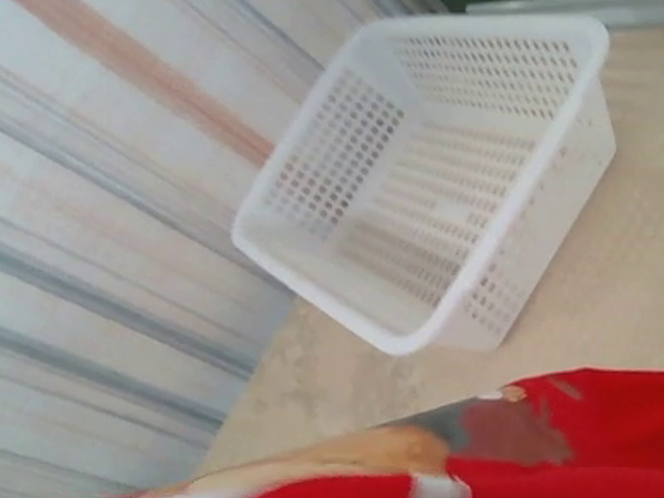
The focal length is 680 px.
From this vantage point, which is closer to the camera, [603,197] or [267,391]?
[603,197]

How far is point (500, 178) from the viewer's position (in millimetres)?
587

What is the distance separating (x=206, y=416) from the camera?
0.81m

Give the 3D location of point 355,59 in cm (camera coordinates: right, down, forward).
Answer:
(2.5, -19.3, 70.7)

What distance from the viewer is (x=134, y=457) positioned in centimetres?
78.1

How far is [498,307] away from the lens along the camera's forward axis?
47.6cm

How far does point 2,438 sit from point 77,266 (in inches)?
7.61

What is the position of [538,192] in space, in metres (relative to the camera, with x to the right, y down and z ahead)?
(0.139, -0.038, 0.444)

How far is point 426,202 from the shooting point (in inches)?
25.63

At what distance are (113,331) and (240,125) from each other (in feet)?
0.85

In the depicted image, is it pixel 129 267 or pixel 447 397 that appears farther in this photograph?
pixel 129 267

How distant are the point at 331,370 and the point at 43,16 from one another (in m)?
0.41

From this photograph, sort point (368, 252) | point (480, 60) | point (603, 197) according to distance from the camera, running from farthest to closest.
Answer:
point (368, 252) > point (480, 60) > point (603, 197)

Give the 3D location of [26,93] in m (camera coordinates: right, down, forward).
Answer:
(-0.276, -0.140, 0.657)

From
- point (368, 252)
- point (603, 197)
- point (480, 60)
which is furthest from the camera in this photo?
point (368, 252)

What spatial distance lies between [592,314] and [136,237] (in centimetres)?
47.7

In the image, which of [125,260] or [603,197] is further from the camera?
[125,260]

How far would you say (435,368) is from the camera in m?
0.55

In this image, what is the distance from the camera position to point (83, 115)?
0.68 m

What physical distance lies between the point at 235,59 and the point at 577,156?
0.41 m

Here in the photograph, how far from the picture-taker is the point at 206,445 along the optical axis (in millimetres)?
819

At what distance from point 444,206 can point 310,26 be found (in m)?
0.28

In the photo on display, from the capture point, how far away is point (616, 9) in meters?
0.60
